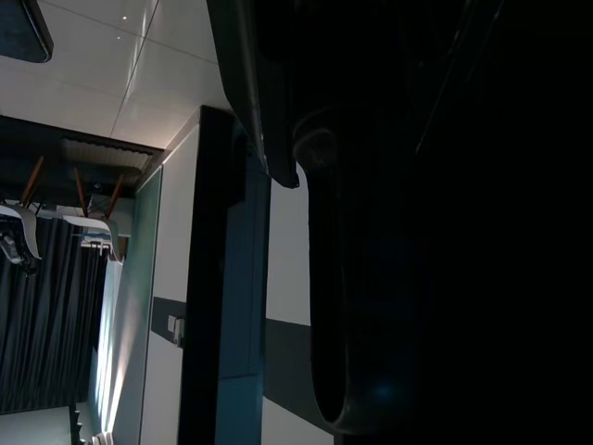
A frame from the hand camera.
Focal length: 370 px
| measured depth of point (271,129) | 0.07 m |
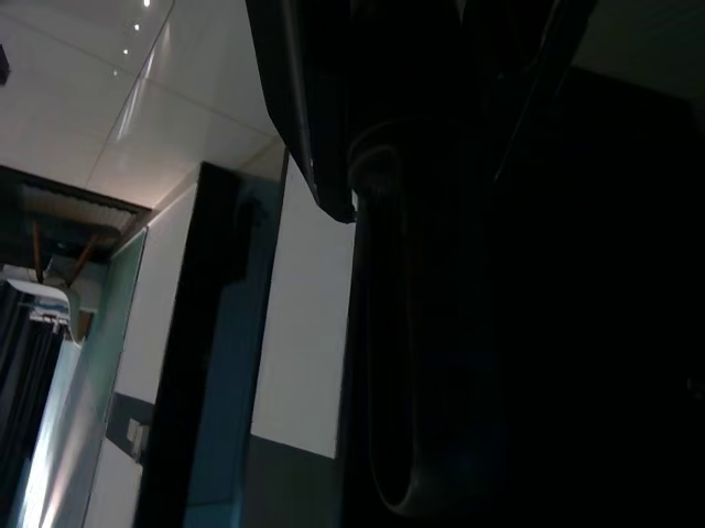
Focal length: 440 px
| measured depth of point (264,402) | 1.01 m |
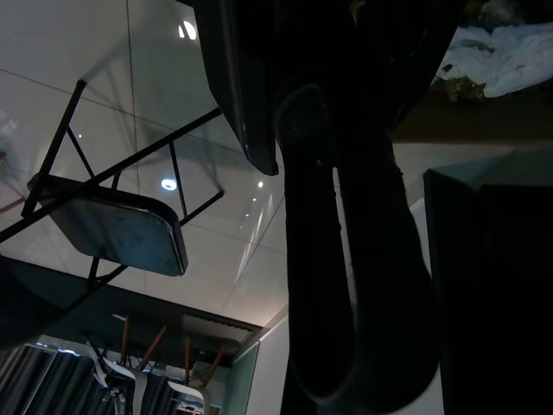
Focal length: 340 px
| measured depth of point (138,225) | 0.87 m |
